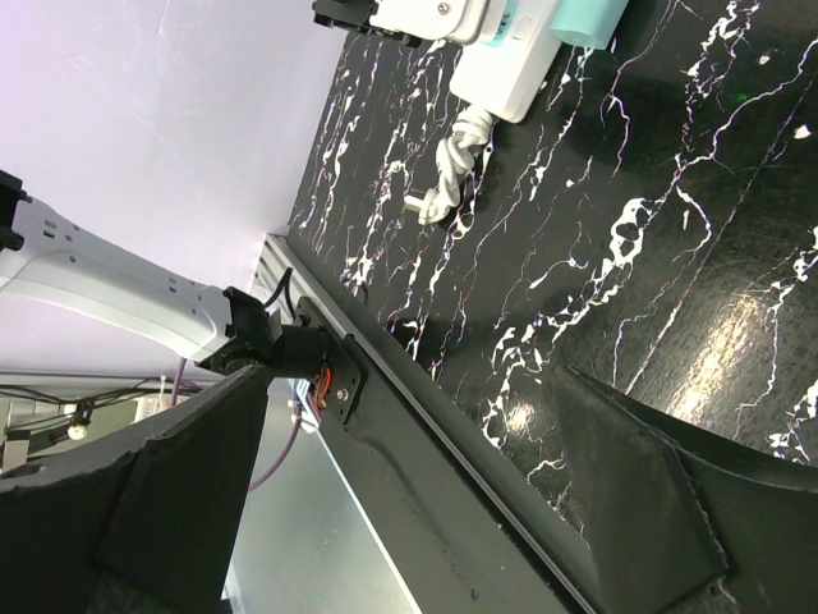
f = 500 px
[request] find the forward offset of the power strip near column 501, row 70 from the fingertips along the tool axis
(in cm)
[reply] 30.7 cm
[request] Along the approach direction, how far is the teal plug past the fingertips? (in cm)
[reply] 27.7 cm
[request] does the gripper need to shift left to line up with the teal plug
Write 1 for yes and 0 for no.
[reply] 0
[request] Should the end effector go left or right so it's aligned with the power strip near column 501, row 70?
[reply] right
